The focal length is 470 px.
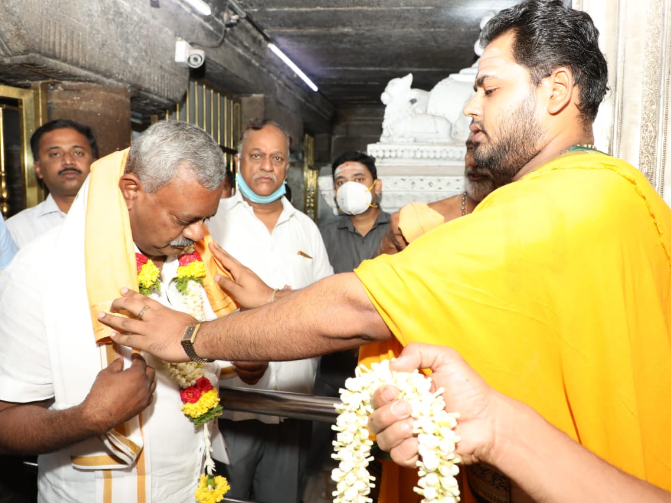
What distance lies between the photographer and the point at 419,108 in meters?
4.33

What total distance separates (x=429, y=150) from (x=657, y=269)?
2756 millimetres

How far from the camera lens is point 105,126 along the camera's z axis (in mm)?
4037

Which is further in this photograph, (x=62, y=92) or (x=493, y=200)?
(x=62, y=92)

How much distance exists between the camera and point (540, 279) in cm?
106

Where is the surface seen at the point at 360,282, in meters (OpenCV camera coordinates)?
(0.06, 0.07, 1.15)

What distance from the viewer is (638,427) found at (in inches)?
41.5

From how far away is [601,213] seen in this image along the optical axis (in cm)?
109

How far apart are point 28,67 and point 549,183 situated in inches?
146

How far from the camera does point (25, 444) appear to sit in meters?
1.48

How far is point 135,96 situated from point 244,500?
3977 mm

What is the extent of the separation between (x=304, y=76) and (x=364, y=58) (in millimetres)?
1360

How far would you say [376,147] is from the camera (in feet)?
13.0

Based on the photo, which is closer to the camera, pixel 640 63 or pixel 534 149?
pixel 534 149

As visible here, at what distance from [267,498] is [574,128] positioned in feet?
9.05

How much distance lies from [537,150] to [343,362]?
2772 millimetres

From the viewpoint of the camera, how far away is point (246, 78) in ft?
22.5

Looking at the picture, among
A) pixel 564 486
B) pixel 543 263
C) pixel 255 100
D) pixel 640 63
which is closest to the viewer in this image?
pixel 564 486

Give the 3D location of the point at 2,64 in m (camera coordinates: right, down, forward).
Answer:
(-2.28, -1.28, 3.28)

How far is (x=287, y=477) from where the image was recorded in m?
2.96

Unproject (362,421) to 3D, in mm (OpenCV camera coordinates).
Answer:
(56, 358, 994)

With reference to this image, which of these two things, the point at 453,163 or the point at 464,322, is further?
the point at 453,163

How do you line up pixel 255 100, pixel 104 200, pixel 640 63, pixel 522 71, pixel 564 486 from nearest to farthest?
pixel 564 486 → pixel 522 71 → pixel 104 200 → pixel 640 63 → pixel 255 100
